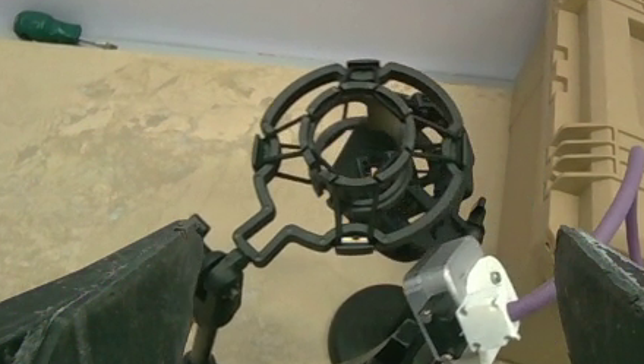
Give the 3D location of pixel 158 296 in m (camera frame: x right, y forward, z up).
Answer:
(-0.031, 0.128, -0.022)

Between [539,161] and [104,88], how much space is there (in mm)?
430

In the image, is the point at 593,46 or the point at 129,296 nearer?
the point at 129,296

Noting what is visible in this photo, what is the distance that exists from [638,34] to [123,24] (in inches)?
21.55

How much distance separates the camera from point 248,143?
65.7 centimetres

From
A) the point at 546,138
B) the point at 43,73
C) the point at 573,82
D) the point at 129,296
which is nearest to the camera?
the point at 129,296

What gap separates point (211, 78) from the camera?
0.701 m

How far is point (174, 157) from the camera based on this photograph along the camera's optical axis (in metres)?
0.627

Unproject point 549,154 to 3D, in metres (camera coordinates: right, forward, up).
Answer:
(0.180, 0.478, 0.022)

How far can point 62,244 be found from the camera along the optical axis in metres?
0.549

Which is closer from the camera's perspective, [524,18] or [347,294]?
[347,294]

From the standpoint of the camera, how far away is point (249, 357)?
0.527 m

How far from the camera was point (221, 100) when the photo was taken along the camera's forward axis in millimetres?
685

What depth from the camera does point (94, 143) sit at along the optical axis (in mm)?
615

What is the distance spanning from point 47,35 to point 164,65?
0.382ft

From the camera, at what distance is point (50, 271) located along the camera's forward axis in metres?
0.534

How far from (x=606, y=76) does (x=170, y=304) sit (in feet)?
1.562

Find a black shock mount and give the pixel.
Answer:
(360,157)
